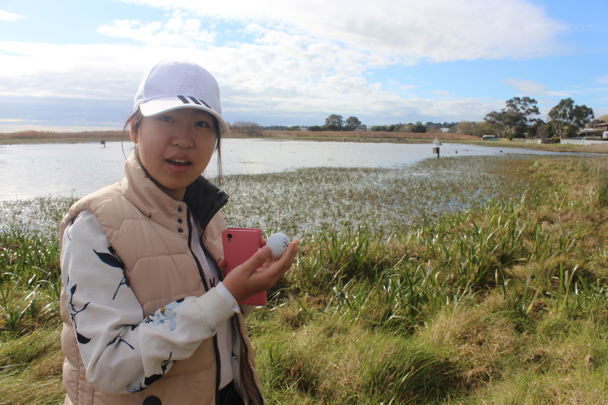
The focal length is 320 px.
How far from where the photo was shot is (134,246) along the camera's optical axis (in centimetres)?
94

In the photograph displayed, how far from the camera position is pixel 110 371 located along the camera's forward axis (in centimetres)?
82

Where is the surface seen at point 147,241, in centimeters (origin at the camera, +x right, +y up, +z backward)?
(-48, -12, -97)

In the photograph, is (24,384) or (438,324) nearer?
(24,384)

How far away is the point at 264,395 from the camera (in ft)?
6.62

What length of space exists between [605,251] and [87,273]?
17.3 ft

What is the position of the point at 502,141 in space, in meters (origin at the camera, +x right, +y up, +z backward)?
(34.70, 10.71, -55.97)

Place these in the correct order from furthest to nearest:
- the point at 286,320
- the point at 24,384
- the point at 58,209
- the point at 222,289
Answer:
the point at 58,209, the point at 286,320, the point at 24,384, the point at 222,289

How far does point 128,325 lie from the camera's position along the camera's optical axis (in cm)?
86

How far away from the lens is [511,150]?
33.3 metres

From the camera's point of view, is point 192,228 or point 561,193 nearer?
point 192,228

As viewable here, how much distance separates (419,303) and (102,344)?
9.18 ft

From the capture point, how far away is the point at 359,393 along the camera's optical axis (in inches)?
77.0

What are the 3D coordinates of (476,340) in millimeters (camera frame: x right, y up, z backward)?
(1286, -1030, -2385)

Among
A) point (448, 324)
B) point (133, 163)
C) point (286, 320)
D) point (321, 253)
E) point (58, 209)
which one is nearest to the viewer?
point (133, 163)

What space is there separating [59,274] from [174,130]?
3750 mm

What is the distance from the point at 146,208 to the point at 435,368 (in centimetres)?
212

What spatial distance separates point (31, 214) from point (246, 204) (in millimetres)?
4918

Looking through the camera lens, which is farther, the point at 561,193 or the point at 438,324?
the point at 561,193

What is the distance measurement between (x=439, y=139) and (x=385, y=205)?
5370 cm

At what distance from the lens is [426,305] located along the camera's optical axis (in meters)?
3.01

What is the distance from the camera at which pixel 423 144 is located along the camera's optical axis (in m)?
47.0

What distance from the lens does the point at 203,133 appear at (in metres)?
1.15
